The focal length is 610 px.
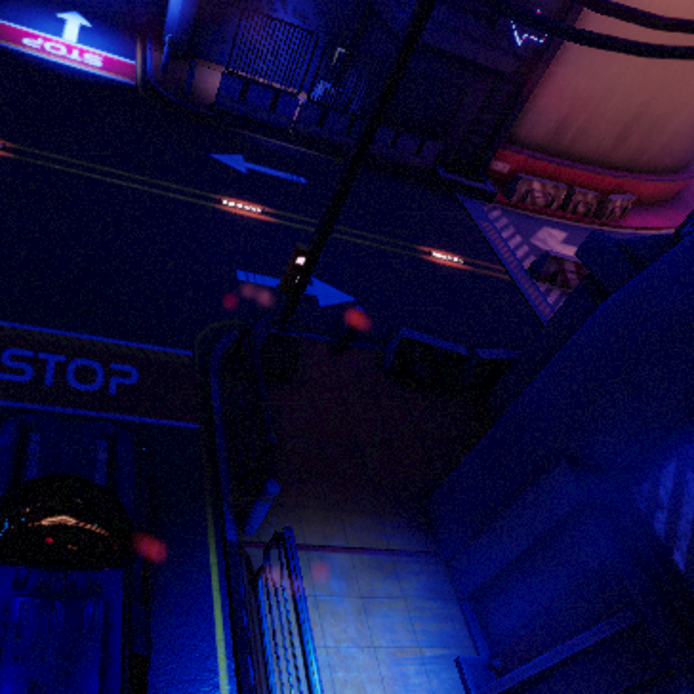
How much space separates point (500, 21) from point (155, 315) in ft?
51.8

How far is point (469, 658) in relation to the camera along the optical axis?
27.0 ft

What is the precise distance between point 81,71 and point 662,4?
1917 cm

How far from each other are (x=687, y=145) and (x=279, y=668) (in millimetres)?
31830

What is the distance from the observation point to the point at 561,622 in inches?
293

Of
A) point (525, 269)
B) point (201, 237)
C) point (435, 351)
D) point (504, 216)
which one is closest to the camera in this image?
point (435, 351)

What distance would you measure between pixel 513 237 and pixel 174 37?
13.3 m

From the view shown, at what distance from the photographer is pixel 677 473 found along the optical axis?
23.9 feet

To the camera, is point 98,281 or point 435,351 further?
point 435,351

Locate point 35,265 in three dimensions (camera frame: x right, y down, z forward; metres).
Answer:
(-5.83, -1.49, 10.93)

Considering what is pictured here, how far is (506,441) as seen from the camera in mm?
8803

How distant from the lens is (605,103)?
25409 millimetres

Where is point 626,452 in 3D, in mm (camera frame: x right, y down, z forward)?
(3365, 1348, 7898)

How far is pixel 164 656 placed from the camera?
22.0 feet

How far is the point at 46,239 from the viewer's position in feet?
38.2

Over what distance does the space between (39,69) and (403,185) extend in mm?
11551

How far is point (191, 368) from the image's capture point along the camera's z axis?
34.9ft

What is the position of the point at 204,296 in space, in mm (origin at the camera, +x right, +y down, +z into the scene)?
(-2960, -996, 12399)

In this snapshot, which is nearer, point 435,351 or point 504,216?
point 435,351

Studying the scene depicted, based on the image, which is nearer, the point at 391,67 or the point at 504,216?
the point at 391,67

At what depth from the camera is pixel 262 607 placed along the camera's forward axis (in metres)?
7.45

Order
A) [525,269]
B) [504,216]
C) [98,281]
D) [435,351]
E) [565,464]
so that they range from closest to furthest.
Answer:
[565,464] → [98,281] → [435,351] → [525,269] → [504,216]

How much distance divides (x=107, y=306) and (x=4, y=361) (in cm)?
238
